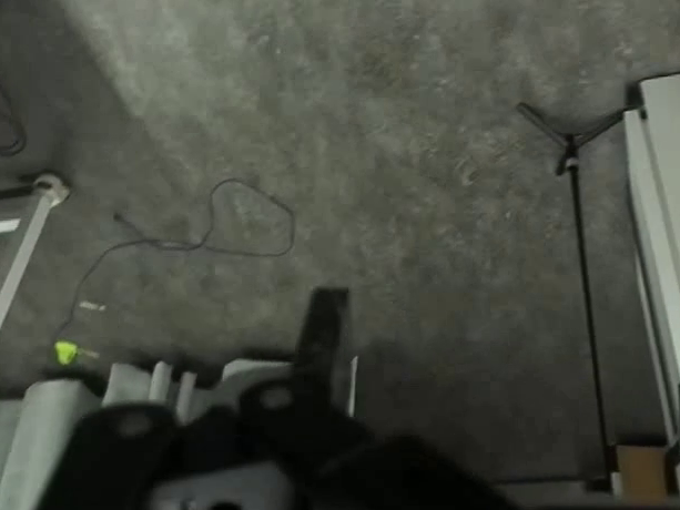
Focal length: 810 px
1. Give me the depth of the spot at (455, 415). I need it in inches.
166.3
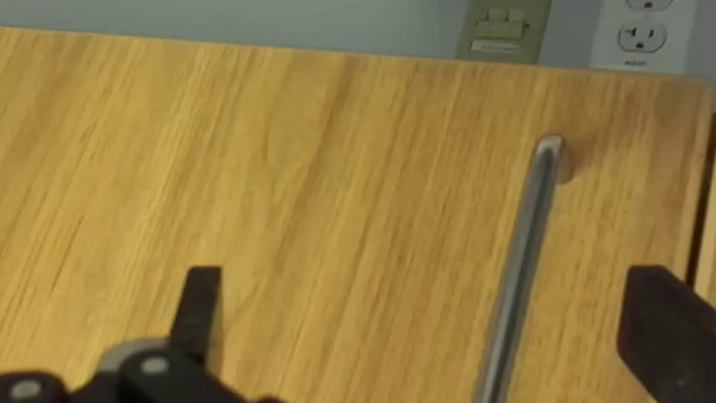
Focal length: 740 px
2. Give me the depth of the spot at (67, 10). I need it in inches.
35.0
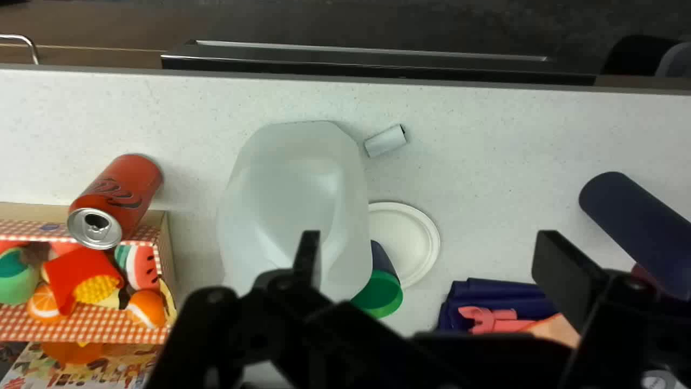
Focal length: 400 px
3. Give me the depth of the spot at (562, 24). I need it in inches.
45.8
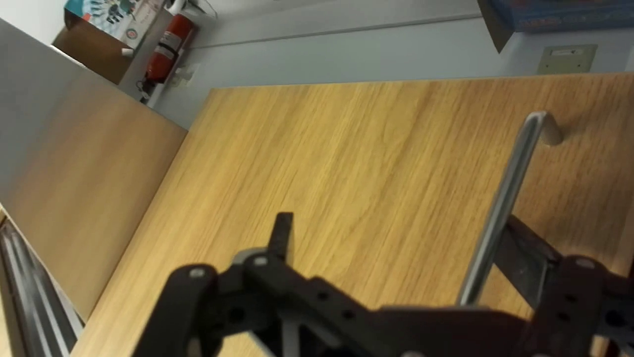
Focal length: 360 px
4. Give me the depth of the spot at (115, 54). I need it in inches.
53.7
